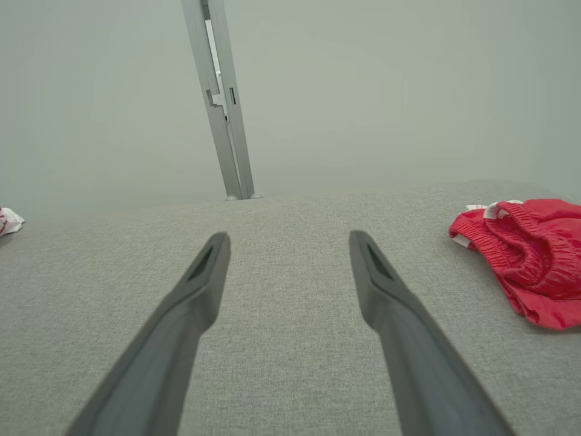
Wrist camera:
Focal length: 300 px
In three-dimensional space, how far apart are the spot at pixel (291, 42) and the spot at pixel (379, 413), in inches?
Roughly 25.4in
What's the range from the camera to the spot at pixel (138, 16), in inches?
Roughly 22.7in
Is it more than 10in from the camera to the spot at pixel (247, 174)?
Yes
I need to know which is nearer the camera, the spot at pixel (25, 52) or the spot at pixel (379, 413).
The spot at pixel (379, 413)
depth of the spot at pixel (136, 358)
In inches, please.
Roughly 2.4in
